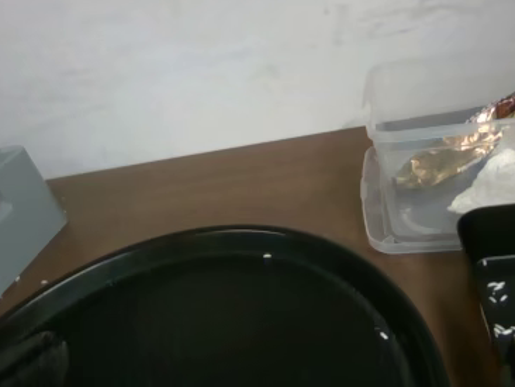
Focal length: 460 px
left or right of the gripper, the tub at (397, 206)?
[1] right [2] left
[1] right

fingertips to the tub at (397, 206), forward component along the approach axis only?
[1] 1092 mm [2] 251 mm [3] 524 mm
[2] 251 mm

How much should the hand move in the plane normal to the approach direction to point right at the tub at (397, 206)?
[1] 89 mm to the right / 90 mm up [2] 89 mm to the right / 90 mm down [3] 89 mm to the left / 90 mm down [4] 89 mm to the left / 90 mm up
[2] 89 mm to the right / 90 mm down

